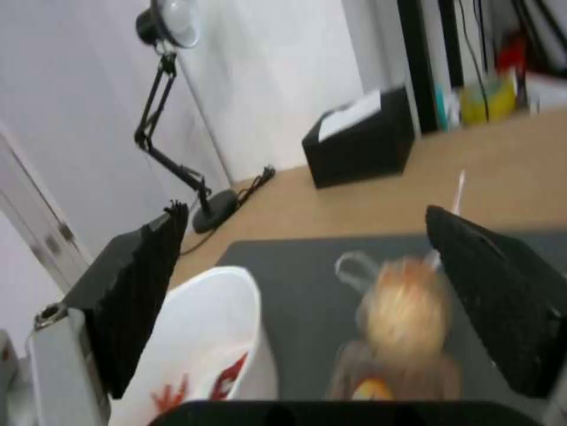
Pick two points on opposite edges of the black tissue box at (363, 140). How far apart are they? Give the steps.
True span: about 23.1 cm
Endpoints: (306, 158), (412, 126)
Span in pixels = sqrt((412 - 306)^2 + (158 - 126)^2) = 111 px
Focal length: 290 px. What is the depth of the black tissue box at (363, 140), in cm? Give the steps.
Depth = focal length * true span / span in pixels = 290 * 23.1 / 111 = 60.4 cm
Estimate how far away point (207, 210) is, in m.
0.863
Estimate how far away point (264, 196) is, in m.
0.797
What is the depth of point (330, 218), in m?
0.566
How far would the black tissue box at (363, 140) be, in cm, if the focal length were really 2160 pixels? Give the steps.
Depth = focal length * true span / span in pixels = 2160 * 23.1 / 111 = 449.5 cm
